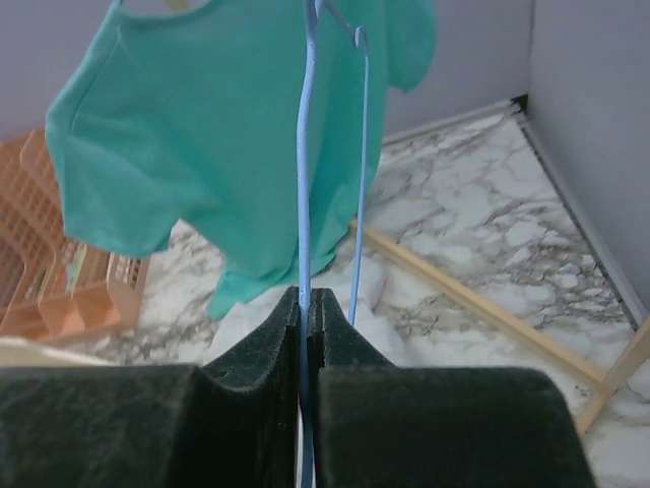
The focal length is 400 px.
**If I drew a straight line from point (414, 351) to point (399, 175), how long would it be, in centimetres? Leave out the unit.**
34.2

**How far into the scene is point (141, 287), counting from the camera, in centimetres? Leave out the unit.**
81.3

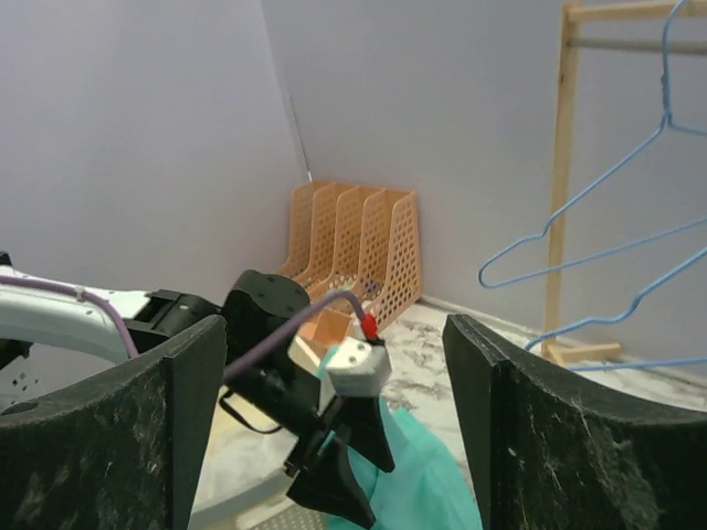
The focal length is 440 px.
**If I drew a straight line from point (170, 226) to point (283, 451), how long would it be, in centimetres? Leave out the unit.**
54.7

**How far into the scene is point (367, 260), counting from the camera, in centimetres? Leave out the unit.**
104.0

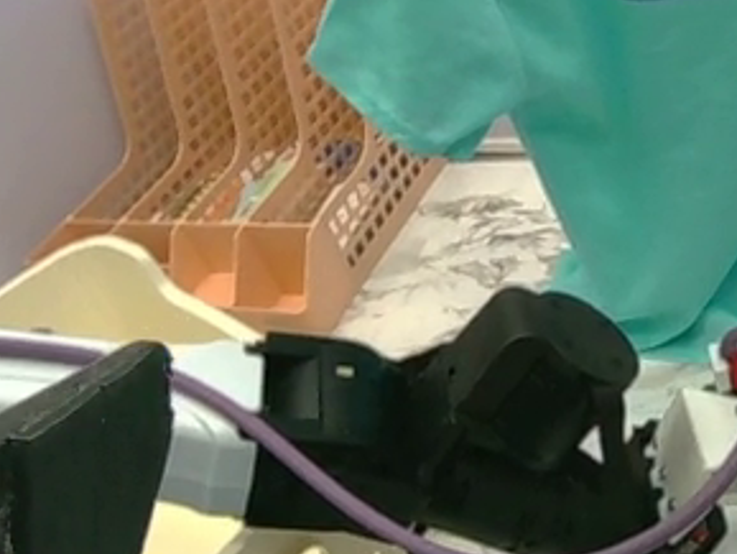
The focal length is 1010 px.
**If I drew a straight line from point (151, 231) to point (312, 215), how long would it be, in centimetres? Leave out the unit.**
15.4

**How far into the scene is point (312, 215), counting from the camera, in centimetres? Leave out the unit.**
101.7

